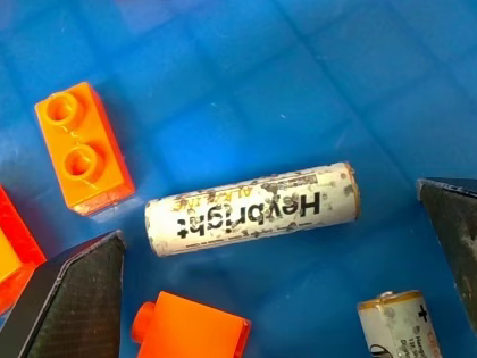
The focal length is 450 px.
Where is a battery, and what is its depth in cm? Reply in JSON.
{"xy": [314, 198], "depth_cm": 9.7}
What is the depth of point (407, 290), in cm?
10.1
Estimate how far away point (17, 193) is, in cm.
11.5
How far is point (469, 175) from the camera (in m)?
0.106
